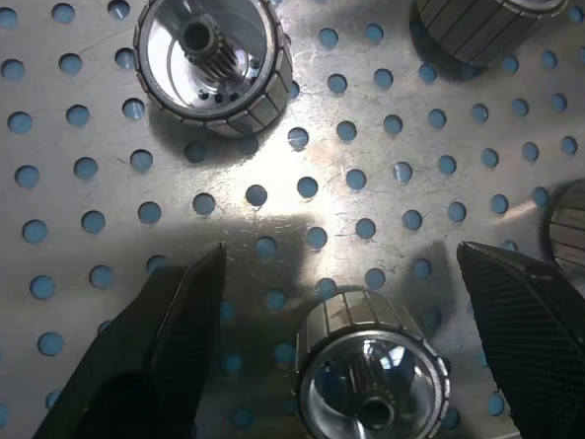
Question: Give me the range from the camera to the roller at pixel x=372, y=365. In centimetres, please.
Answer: Approx. 8.8 centimetres

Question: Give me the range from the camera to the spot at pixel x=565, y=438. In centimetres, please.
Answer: Approx. 6.2 centimetres

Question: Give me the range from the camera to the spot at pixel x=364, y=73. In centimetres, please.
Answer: Approx. 12.2 centimetres

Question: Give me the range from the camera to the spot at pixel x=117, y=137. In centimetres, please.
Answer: Approx. 11.3 centimetres

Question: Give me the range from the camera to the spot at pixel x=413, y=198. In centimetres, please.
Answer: Approx. 12.0 centimetres

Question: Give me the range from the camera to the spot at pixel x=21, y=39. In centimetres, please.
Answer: Approx. 11.3 centimetres

